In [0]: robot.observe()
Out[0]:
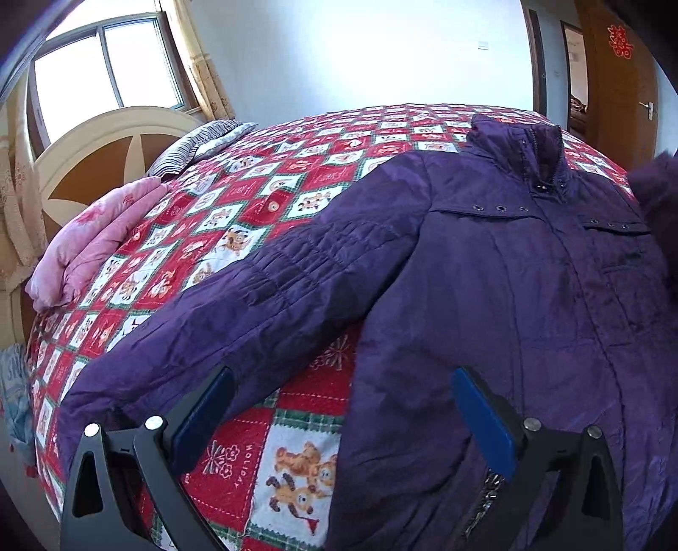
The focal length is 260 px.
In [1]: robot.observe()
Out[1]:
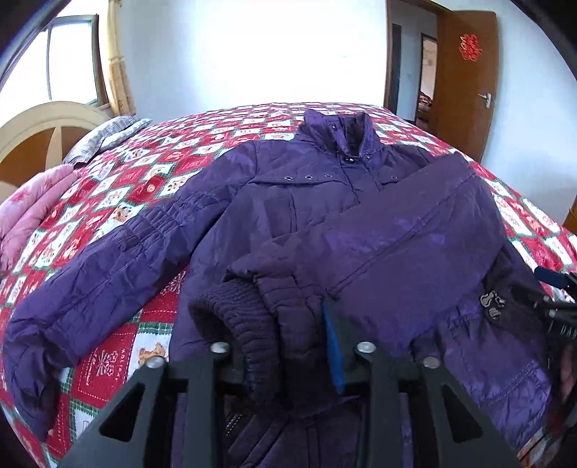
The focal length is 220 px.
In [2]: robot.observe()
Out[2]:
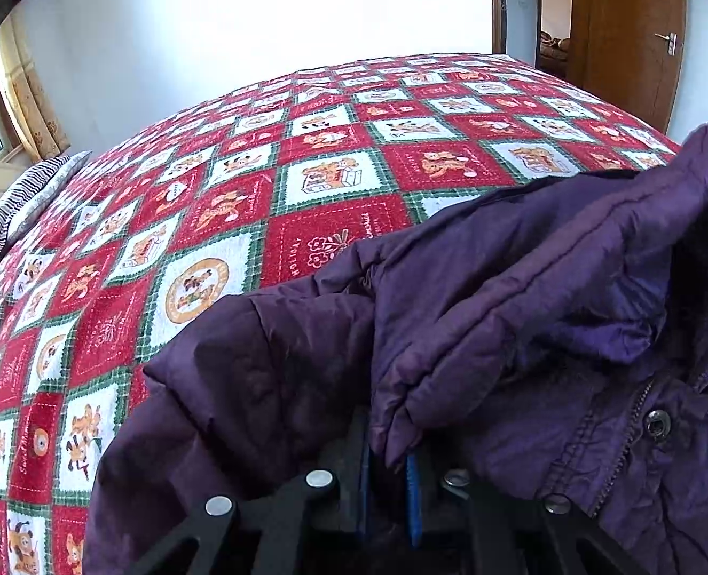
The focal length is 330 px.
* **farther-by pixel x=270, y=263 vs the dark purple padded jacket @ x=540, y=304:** 4.6 inches
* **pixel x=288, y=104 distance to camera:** 19.6 inches
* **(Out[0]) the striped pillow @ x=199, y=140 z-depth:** 38.7 inches
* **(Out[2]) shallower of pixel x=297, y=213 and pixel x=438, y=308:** pixel x=438, y=308
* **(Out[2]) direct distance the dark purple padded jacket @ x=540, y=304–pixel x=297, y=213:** 7.2 inches
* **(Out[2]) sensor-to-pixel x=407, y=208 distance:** 8.4 inches
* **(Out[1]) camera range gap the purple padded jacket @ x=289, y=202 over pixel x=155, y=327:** 3.3 inches
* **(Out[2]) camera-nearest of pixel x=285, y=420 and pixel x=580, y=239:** pixel x=580, y=239
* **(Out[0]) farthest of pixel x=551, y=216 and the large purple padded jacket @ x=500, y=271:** pixel x=551, y=216
